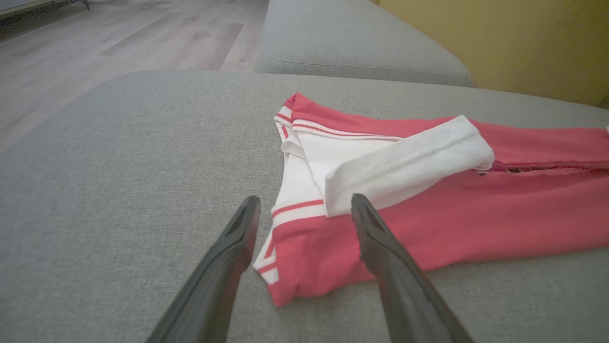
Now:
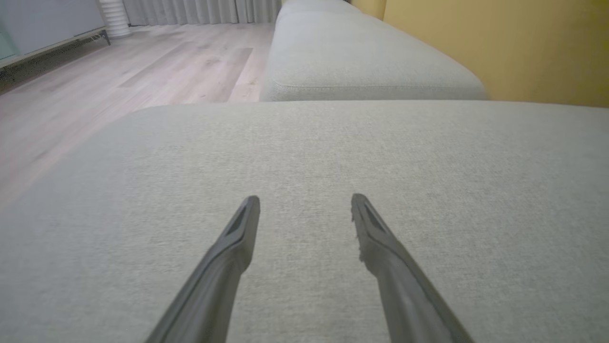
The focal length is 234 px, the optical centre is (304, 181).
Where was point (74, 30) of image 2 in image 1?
out of view
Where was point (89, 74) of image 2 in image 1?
[67, 39]
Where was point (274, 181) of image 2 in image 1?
[277, 142]
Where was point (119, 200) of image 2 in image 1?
[121, 153]
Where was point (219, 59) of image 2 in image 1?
[207, 33]
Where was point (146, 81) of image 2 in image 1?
[129, 50]
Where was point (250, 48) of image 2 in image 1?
[241, 24]
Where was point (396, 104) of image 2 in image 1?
[391, 83]
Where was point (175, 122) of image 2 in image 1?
[172, 85]
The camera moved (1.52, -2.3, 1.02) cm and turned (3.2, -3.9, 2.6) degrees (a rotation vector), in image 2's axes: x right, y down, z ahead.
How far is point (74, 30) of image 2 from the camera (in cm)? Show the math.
Match in image 1: out of view, so can't triangulate
Depth ≈ 184.1 cm
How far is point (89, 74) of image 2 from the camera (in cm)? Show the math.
Match in image 1: (67, 39)
Lens distortion: too large to triangulate
Depth ≈ 155.9 cm
